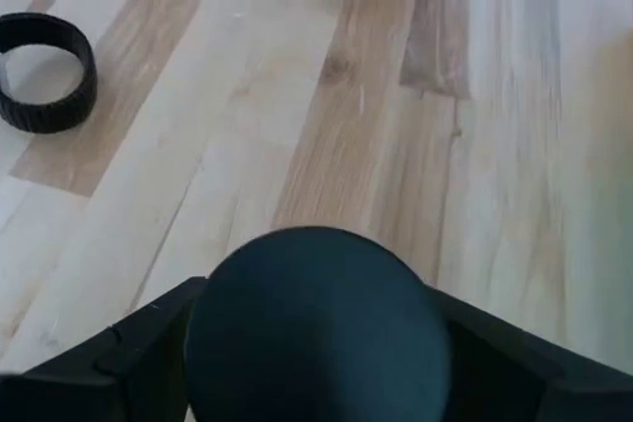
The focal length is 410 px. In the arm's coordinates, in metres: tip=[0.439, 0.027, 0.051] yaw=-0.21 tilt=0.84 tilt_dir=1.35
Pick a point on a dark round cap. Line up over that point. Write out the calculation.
Dark round cap: pixel (317, 336)
Where the gripper would land: (303, 294)
Error right in the image ~ -0.001 m
Error up in the image ~ -0.019 m
Image right, in the arm's axes = (cos(yaw), sin(yaw)) = (cos(-0.21), sin(-0.21)) = (0.978, -0.208)
Image up, in the arm's axes = (-sin(yaw), cos(yaw)) = (0.208, 0.978)
Move = error right * image right + error up * image up = -0.001 * (0.978, -0.208) + (-0.019) * (0.208, 0.978) = (-0.005, -0.018) m
Target = tip + move = (0.439, 0.027) + (-0.005, -0.018) = (0.434, 0.009) m
Length of the move = sqrt((-0.005)**2 + (-0.018)**2) = 0.019 m
Lined up already (within 0.02 m)? 0.019 < 0.02, so yes
